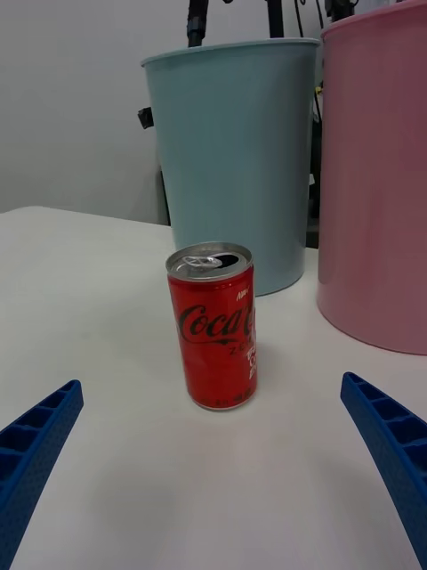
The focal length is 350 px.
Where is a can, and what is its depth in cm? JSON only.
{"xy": [213, 296], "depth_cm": 19.2}
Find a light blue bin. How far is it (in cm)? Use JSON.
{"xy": [235, 143], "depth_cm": 28.7}
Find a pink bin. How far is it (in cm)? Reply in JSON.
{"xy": [373, 264], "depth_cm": 25.1}
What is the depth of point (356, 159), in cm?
23.0
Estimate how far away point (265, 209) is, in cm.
31.9
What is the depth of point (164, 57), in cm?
27.2
